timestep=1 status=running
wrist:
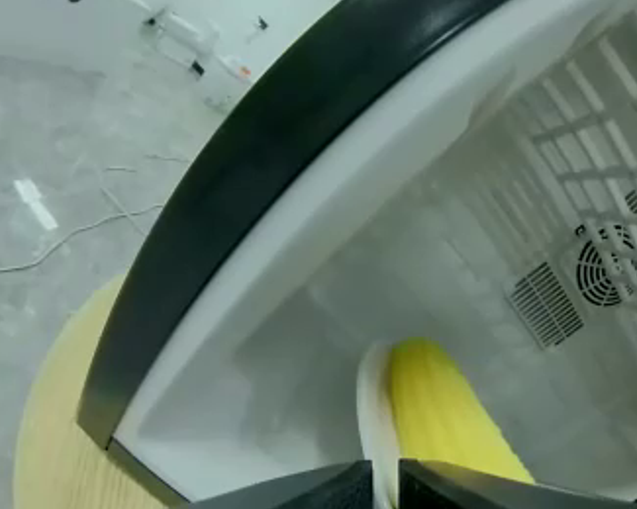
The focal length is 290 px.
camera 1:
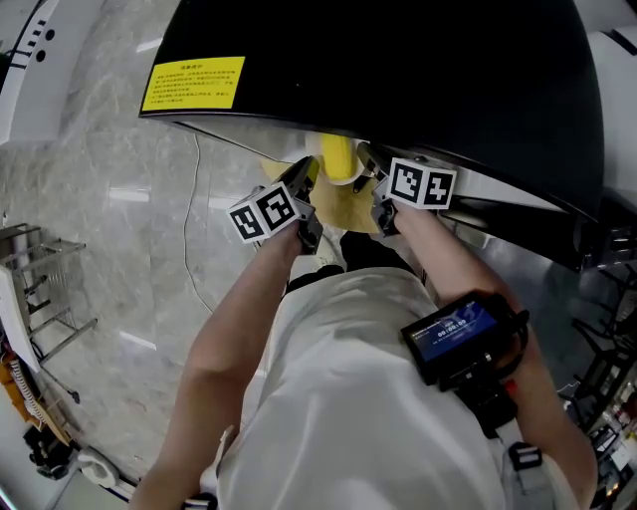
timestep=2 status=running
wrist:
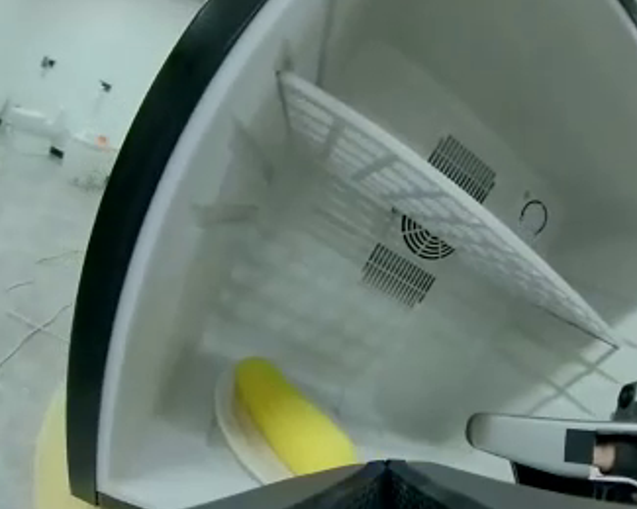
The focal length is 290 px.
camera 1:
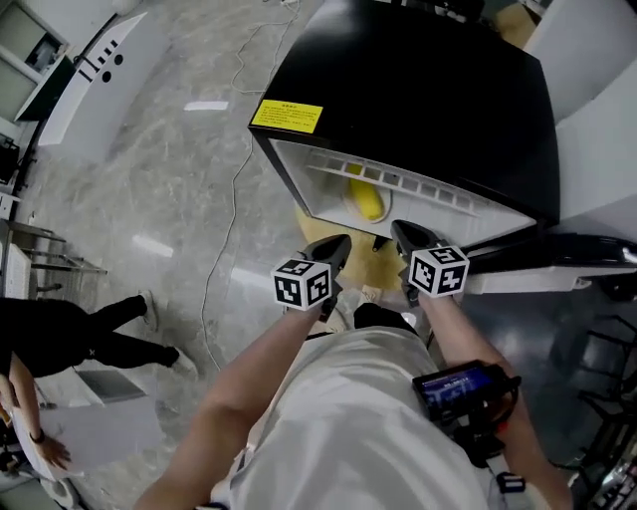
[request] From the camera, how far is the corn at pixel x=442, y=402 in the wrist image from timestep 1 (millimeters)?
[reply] Maybe 124 millimeters.
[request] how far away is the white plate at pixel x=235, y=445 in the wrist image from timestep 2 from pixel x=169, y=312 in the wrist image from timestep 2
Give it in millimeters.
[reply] Just about 137 millimeters.
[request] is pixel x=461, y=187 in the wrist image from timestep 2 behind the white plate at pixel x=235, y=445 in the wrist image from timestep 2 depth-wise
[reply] yes
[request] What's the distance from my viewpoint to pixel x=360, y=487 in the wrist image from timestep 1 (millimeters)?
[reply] Somewhere near 80 millimeters.
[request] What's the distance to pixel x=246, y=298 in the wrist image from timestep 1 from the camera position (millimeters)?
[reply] Close to 75 millimeters.
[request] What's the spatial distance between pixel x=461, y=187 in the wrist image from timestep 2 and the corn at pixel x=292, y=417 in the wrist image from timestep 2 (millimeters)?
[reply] Straight line: 309 millimeters.
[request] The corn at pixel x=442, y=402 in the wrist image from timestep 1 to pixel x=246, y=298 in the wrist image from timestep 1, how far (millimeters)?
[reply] 110 millimeters
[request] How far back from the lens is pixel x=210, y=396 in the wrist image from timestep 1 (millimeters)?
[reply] Around 140 millimeters.
